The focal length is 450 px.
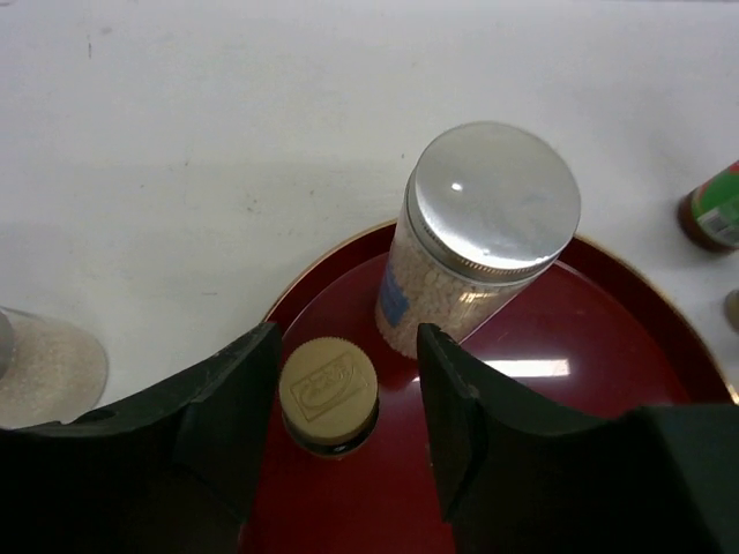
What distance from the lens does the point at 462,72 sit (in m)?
0.366

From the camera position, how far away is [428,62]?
367mm

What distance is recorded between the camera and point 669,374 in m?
0.287

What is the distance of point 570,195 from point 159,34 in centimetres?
35.6

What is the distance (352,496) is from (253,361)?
0.164 metres

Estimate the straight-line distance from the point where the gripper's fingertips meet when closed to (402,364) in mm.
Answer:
137

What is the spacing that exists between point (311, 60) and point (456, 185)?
26.4 centimetres

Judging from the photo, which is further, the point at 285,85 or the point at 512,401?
the point at 285,85

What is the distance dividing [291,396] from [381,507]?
0.163 metres

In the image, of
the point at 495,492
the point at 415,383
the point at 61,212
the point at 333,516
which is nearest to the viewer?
the point at 495,492

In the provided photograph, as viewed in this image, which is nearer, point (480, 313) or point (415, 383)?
point (480, 313)

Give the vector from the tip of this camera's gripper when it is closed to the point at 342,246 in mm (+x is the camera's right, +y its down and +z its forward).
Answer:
(-7, -39, 127)

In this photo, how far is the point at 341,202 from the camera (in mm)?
318

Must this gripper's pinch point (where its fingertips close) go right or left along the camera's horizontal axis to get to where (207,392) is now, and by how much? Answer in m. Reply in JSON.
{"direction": "left", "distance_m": 0.026}

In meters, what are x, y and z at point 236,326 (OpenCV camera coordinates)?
(-0.079, 0.027, 0.283)

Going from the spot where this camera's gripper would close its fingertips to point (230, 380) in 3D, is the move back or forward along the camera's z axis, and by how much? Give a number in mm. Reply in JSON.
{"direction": "back", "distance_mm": 48}

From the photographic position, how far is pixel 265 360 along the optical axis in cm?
13.6

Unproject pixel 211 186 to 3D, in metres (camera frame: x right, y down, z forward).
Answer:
(-0.105, -0.068, 0.315)

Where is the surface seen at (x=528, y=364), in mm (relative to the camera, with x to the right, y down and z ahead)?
(106, 51, 285)

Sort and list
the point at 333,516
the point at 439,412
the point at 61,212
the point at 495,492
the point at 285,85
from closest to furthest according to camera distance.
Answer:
the point at 495,492 < the point at 439,412 < the point at 333,516 < the point at 61,212 < the point at 285,85

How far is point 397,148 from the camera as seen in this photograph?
33.6 centimetres

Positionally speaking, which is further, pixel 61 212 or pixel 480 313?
pixel 61 212

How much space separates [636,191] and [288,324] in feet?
0.912

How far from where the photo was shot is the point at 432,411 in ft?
0.414

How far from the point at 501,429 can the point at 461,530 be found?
41 millimetres

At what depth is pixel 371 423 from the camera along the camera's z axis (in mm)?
128

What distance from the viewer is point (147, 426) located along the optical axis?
0.066 meters
